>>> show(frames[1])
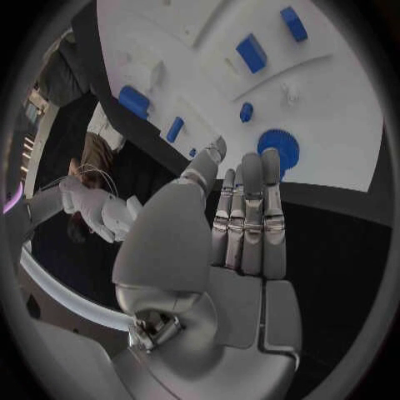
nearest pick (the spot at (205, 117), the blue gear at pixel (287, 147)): the blue gear at pixel (287, 147)
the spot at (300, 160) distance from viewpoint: 12.2 cm
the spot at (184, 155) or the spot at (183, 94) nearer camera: the spot at (183, 94)
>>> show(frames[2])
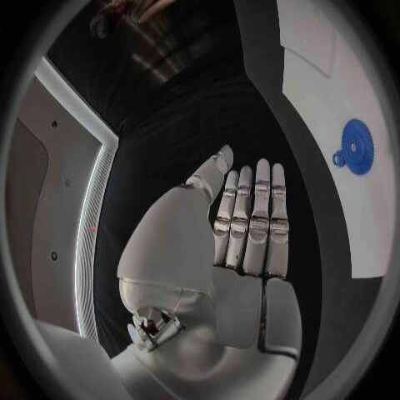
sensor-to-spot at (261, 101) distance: 65.1 cm
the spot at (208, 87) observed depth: 88.8 cm
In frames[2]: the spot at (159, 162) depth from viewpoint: 87.2 cm
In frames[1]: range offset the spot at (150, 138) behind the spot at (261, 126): 27.3 cm
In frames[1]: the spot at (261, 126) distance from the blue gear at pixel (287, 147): 3.8 cm
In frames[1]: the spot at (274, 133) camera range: 11.2 cm
